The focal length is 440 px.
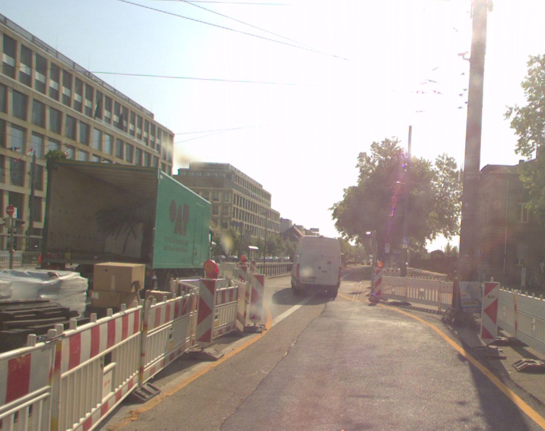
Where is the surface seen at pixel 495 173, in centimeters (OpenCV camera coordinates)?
(1963, -387, 3635)

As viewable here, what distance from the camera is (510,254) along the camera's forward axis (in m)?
35.7

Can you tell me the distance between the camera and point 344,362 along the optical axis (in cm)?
666

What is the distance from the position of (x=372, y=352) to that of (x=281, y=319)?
18.3 ft

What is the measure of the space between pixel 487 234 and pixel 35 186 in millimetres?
52626

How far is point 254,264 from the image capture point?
83.6 ft

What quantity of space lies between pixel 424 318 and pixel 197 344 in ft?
21.9

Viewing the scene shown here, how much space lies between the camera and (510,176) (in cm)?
3606

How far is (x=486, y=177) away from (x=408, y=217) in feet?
48.7

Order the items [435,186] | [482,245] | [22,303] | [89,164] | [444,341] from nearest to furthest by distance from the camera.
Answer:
1. [22,303]
2. [444,341]
3. [89,164]
4. [482,245]
5. [435,186]

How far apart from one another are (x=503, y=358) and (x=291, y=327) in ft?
17.3

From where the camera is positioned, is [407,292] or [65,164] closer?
[65,164]

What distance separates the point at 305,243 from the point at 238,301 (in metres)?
9.27

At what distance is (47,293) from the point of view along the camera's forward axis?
6.41m

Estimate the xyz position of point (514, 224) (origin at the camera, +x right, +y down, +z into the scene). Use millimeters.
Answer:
(21353, 596, 35648)

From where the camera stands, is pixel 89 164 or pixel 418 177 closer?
pixel 89 164

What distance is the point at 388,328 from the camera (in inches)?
381

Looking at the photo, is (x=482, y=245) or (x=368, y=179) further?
(x=368, y=179)

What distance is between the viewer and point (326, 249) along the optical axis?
18758mm

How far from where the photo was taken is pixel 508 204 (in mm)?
36273

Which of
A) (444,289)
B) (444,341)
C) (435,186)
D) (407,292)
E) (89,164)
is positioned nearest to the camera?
(444,341)

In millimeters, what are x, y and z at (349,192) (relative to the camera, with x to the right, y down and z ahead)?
(12006, -3497, 67212)

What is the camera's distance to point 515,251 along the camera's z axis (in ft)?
117
